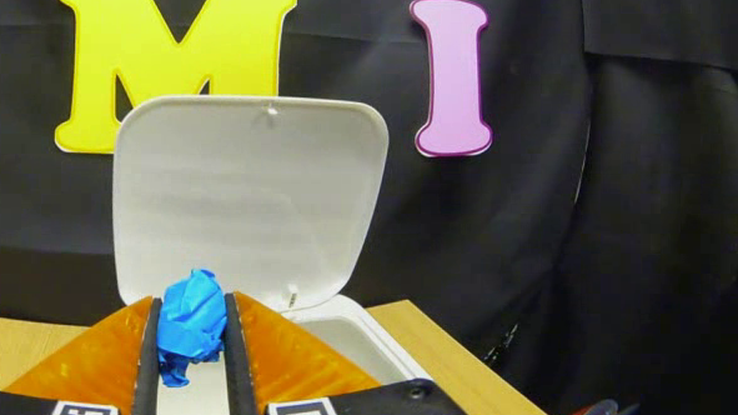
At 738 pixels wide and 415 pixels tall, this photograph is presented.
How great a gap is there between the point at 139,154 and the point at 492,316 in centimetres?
93.1

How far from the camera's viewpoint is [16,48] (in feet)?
1.027

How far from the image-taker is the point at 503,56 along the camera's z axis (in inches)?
26.37

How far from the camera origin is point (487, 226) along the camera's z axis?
782mm

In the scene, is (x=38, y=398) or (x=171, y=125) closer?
(x=38, y=398)

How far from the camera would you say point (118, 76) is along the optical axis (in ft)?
1.318

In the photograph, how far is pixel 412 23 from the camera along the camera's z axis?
0.562 m

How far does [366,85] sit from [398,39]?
101 millimetres

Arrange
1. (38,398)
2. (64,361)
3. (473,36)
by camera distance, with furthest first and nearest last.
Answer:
(473,36), (64,361), (38,398)

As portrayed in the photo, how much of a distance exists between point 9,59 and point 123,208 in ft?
1.246

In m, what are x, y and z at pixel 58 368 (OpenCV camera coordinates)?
(-0.072, 0.054, 0.074)

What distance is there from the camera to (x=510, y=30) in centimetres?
66.6

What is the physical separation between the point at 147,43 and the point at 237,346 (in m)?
0.471

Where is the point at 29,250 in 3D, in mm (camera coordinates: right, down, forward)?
(-444, 94, 400)

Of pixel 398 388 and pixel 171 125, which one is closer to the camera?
pixel 398 388

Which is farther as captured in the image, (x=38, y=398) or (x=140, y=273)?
(x=140, y=273)

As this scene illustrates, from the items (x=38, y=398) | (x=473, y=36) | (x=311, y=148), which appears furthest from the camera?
(x=473, y=36)

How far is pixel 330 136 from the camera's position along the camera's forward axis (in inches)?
9.07

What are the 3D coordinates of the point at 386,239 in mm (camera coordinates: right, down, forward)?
(31, 59, 661)

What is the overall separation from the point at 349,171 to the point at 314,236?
0.057 meters

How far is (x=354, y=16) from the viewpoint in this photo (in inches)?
20.59

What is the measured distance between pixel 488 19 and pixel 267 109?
1.961 feet

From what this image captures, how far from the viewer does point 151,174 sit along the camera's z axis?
0.635 feet
